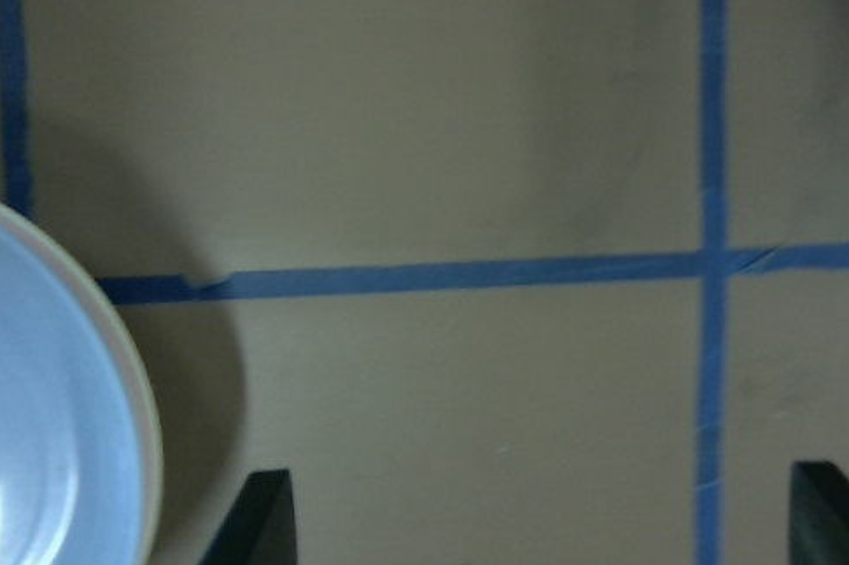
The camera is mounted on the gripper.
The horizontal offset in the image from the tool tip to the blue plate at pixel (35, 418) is 16.6 centimeters left.
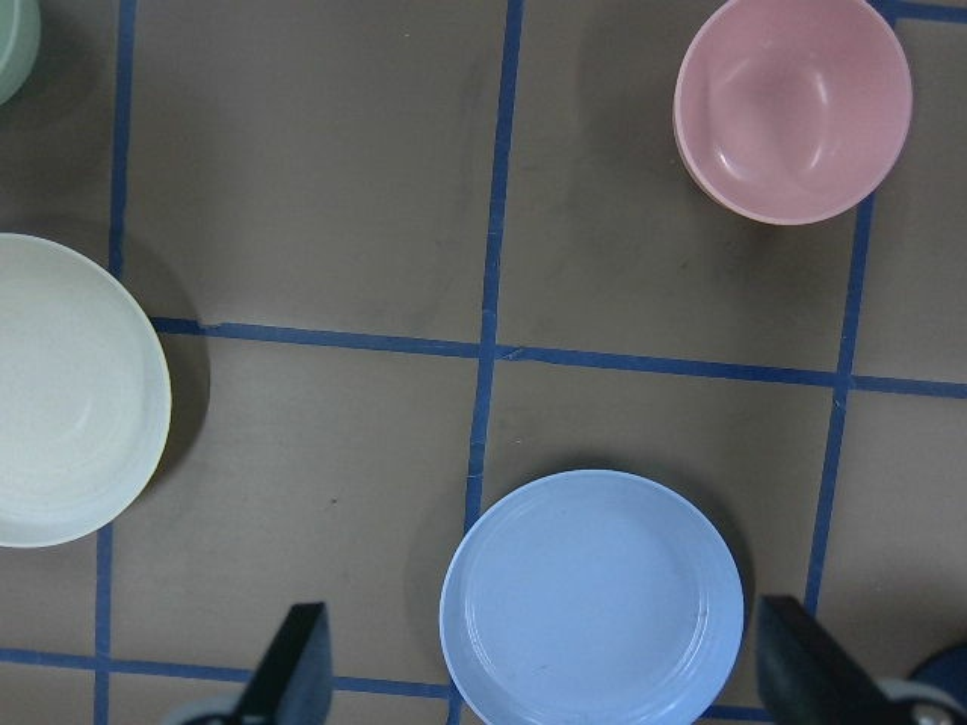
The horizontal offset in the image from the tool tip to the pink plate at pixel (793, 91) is 18.1 centimeters right.
